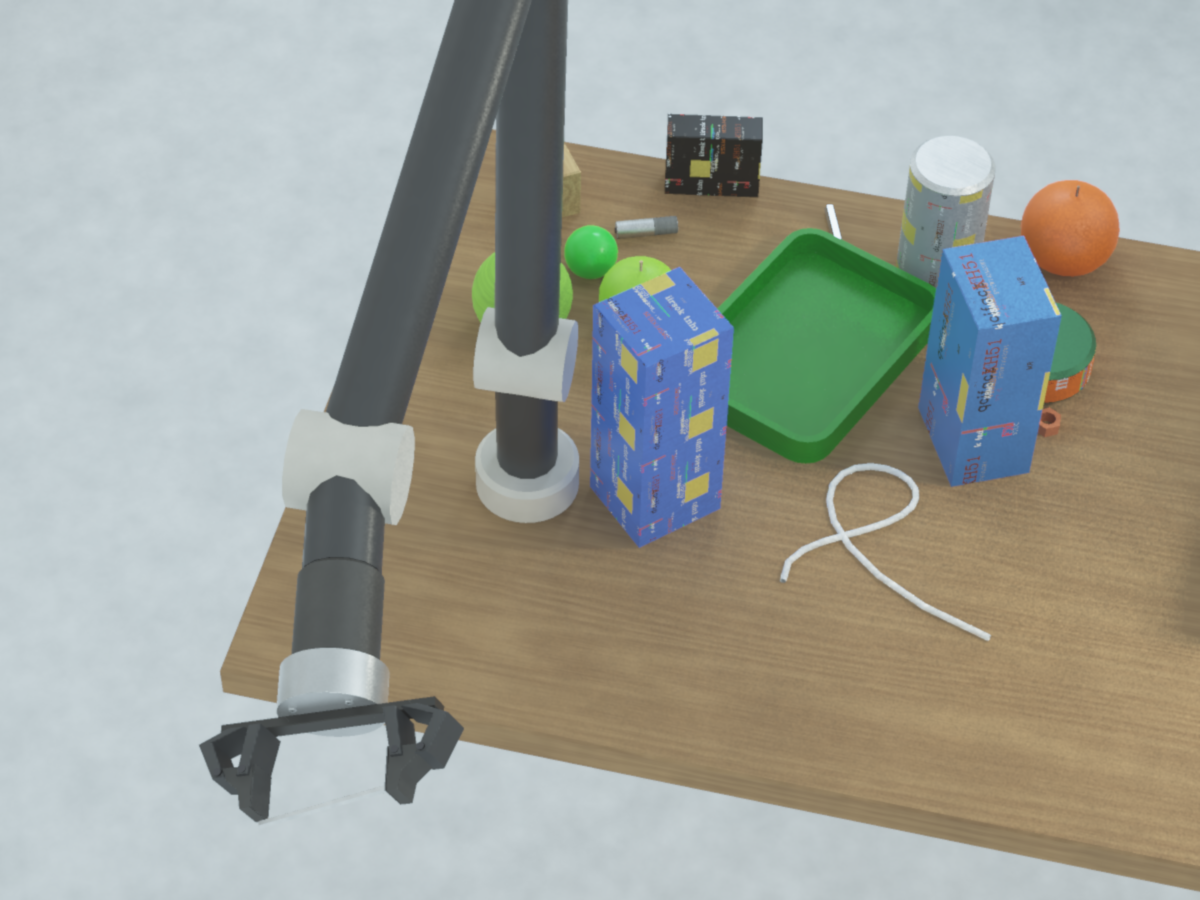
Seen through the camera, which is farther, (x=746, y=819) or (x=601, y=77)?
(x=601, y=77)

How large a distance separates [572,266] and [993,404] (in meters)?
0.375

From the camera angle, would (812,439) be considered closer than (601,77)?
Yes

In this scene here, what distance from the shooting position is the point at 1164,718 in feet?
6.385

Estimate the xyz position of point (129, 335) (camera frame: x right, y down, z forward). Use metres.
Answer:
(-0.540, -0.131, 3.165)

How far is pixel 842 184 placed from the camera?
3342mm

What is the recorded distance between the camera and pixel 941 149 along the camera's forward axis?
2.143m

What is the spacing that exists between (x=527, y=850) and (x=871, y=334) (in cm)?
78.7

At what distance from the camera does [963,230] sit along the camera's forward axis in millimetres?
2147

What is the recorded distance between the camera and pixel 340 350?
10.350 feet

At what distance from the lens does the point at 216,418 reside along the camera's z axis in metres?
3.086

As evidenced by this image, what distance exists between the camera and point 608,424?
1991 mm

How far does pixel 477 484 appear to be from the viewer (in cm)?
205.8

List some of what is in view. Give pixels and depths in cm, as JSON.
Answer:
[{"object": "battery", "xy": [646, 227], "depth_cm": 223.8}, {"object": "box", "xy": [988, 360], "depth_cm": 197.6}]

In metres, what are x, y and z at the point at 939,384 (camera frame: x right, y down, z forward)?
(0.254, -0.049, 2.064)

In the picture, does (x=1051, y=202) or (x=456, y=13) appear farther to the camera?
(x=1051, y=202)

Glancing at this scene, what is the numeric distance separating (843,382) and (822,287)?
102 mm

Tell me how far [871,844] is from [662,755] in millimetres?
865
